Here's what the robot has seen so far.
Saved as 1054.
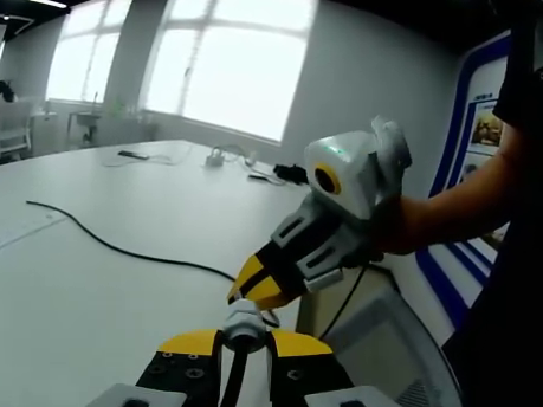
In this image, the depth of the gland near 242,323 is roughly 0.4 feet.
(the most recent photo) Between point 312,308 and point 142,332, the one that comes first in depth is point 142,332.
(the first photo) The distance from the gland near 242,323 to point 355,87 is 8.1 feet.
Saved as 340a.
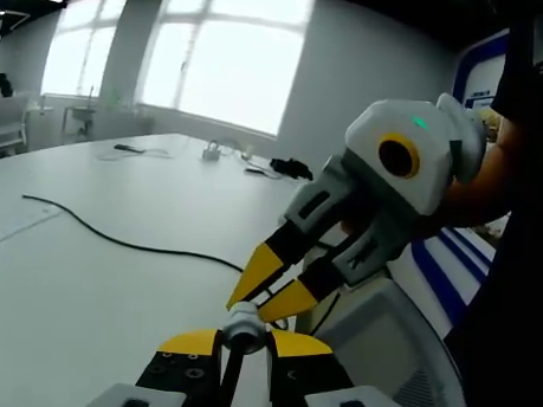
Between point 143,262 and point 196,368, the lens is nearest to point 196,368.
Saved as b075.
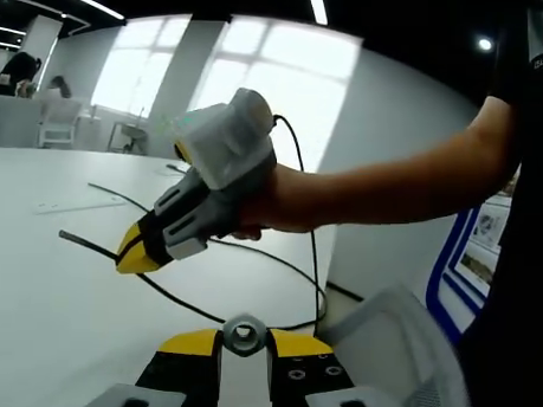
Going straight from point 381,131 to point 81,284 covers 8.6 feet.
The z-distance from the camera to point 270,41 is 8.7 feet.
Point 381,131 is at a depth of 7.6 feet.
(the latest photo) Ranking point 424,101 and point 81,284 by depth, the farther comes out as point 424,101.
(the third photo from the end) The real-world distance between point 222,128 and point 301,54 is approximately 3.7 feet.
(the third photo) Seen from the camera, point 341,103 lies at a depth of 8.1 feet.
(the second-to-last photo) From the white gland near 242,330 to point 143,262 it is 1.3 feet.
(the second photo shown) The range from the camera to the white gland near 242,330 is 0.3 feet.
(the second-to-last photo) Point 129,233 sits 1.6 feet from the camera.
